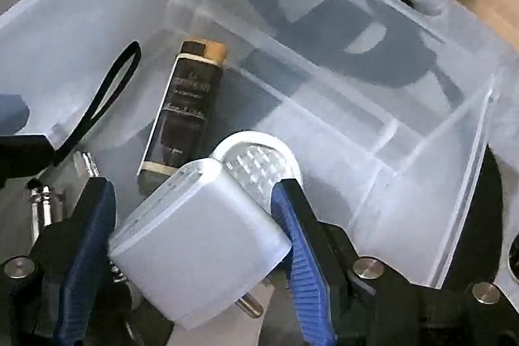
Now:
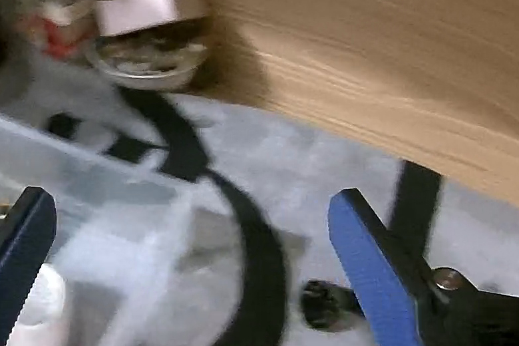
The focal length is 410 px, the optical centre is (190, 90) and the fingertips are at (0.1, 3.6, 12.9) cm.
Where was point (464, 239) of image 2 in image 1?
out of view
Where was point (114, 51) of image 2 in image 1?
out of view
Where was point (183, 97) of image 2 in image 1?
out of view
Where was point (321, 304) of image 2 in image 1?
out of view
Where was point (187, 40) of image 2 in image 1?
out of view
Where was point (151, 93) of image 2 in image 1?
out of view
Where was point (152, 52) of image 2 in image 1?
out of view
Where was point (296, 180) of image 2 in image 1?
[510, 106]
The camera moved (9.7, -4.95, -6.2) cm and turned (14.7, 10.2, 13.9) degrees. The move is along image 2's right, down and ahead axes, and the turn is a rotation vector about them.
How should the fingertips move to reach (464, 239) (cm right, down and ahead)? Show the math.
Same point in image 1: out of view, so can't triangulate
Estimated depth: about 25.4 cm
Right of the camera: about 21.6 cm
Down from the camera: about 11.8 cm
From the fingertips = (right, down, depth) - fingertips = (21.6, 11.8, 25.4) - (0.1, 3.6, 12.9) = (21.5, 8.2, 12.5) cm
Would closing now pinch that exact spot? no
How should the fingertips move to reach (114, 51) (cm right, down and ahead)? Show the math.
Same point in image 1: out of view, so can't triangulate
Estimated depth: about 36.5 cm
Right of the camera = (x - centre x) * depth / focal length = (114 - 190) * 36.5 / 410 = -6.8 cm
Down from the camera = (y - centre y) * depth / focal length = (51 - 90) * 36.5 / 410 = -3.5 cm
From the fingertips = (right, down, depth) - fingertips = (-6.8, -3.5, 36.5) - (0.1, 3.6, 12.9) = (-6.9, -7.1, 23.6) cm
Would closing now pinch that exact spot? no
